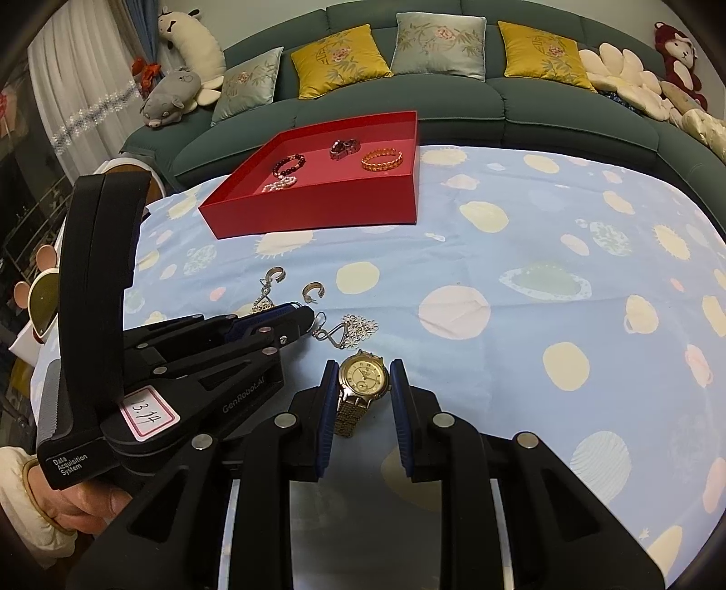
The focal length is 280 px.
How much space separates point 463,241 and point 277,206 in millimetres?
177

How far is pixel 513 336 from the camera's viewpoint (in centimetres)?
15.8

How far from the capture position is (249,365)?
10.7 cm

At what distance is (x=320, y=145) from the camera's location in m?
0.426

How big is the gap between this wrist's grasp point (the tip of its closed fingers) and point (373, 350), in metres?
0.046

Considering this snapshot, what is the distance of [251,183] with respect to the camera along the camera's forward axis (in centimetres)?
36.3

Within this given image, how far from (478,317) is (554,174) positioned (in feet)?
0.837

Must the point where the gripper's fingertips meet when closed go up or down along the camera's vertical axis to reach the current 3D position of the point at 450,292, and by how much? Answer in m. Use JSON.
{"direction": "up", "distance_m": 0.038}

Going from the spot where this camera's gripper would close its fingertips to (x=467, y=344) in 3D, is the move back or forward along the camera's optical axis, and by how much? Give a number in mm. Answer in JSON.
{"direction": "forward", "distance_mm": 34}

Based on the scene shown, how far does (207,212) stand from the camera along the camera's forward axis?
0.899 feet

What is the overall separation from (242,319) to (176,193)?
1.428 m

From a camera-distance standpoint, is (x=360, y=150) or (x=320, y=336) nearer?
(x=320, y=336)

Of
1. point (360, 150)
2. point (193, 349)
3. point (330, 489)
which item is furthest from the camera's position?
point (360, 150)

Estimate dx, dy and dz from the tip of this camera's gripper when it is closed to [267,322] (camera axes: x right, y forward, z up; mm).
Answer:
(-56, 23, 20)

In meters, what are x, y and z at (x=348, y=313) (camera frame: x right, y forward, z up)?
(-0.011, 0.198, -0.013)

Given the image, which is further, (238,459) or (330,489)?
(330,489)

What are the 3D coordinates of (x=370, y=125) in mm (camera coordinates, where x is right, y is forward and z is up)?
(11, 387, 268)

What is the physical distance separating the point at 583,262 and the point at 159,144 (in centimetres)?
158.5

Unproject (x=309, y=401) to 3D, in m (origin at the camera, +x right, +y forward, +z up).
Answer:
(-0.019, 0.091, -0.037)

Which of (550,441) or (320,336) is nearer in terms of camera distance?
(550,441)

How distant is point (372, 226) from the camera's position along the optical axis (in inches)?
10.11

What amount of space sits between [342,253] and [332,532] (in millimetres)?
208

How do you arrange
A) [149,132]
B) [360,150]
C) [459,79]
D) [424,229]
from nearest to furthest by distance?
[424,229] < [360,150] < [459,79] < [149,132]

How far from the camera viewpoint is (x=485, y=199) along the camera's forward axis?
253 mm

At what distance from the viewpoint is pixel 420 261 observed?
216 millimetres

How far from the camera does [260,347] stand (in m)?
0.129

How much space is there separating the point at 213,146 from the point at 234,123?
151 millimetres
